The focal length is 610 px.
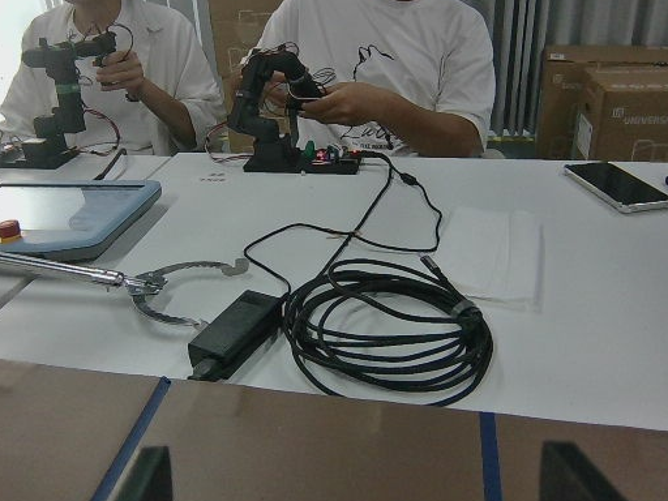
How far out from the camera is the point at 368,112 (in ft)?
4.04

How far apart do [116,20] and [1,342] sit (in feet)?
3.46

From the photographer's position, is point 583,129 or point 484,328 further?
point 583,129

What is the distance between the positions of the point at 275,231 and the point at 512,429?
1.621ft

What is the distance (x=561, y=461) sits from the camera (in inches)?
5.39

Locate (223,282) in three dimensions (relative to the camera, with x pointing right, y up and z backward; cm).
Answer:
(-13.4, -3.9, -73.2)

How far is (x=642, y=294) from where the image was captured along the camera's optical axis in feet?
2.22

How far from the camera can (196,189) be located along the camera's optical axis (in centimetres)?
98.4

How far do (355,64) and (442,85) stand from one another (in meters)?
0.20

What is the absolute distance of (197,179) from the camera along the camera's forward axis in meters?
1.02

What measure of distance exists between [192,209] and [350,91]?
18.23 inches

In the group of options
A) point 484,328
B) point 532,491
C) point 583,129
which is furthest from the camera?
point 583,129

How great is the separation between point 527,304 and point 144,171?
2.314ft

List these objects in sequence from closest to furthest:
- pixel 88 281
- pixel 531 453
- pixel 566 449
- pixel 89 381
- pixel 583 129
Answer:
pixel 566 449 < pixel 531 453 < pixel 89 381 < pixel 88 281 < pixel 583 129

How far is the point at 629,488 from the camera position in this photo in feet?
1.22

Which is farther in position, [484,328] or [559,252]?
[559,252]

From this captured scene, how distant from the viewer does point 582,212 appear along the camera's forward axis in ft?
2.81

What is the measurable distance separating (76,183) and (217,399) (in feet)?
2.06

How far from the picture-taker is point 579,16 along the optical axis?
115.84 inches

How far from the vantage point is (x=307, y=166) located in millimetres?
1031

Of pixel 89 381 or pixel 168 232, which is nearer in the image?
pixel 89 381

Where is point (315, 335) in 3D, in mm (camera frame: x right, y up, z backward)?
(-19, -87, -621)

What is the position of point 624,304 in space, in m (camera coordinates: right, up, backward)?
(0.309, -0.058, -0.662)
